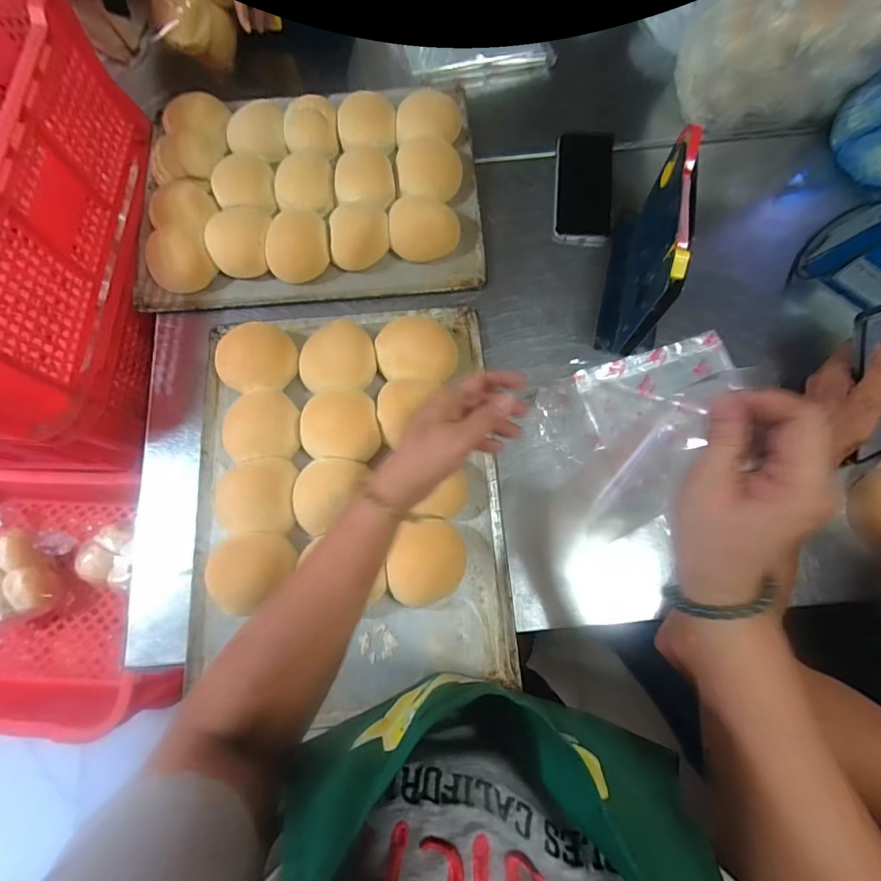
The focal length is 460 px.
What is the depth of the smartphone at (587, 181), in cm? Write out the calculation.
Edge pixels: (585, 132), (581, 244)
Actual size across the view ≈ 15.3 cm
Size in pixels = √((585 − 581)² + (244 − 132)²) = 112 px
Depth = focal length × actual size / size in pixels = 460 × 15.3 / 112 = 62.8 cm
